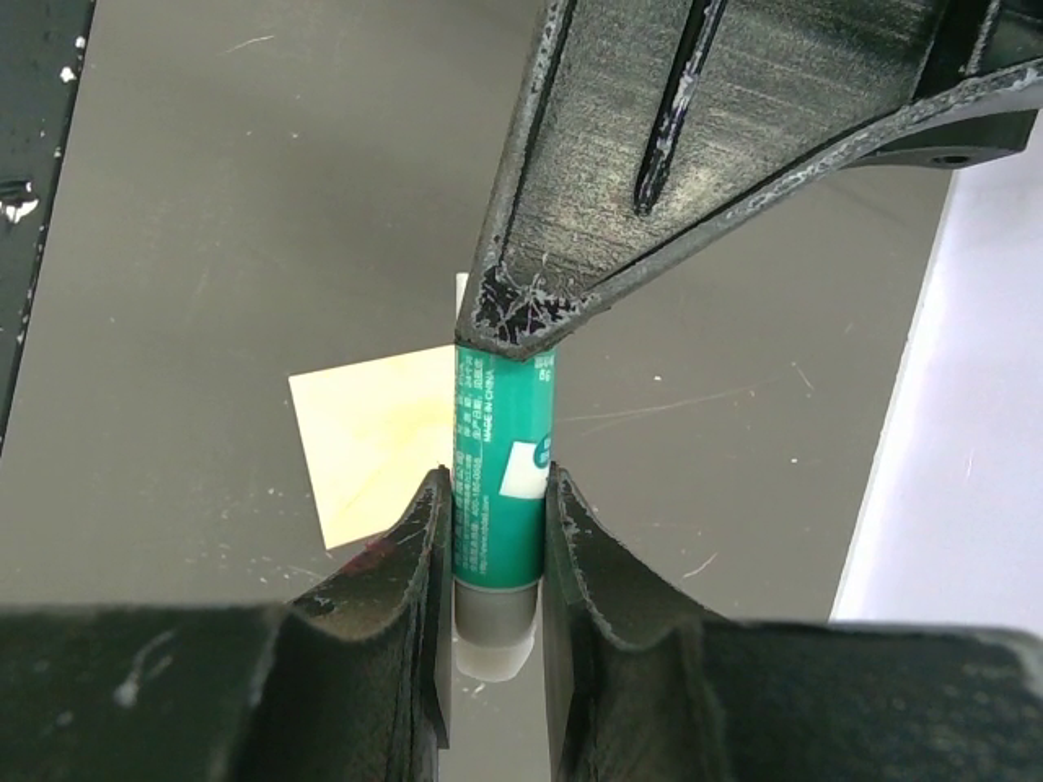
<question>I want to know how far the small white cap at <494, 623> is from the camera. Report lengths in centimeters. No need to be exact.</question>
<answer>13</answer>
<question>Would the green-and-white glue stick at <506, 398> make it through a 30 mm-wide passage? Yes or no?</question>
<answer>yes</answer>
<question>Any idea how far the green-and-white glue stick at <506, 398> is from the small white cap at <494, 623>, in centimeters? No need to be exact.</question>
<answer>5</answer>
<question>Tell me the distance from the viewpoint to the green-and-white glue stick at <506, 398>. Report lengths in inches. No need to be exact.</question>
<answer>5</answer>
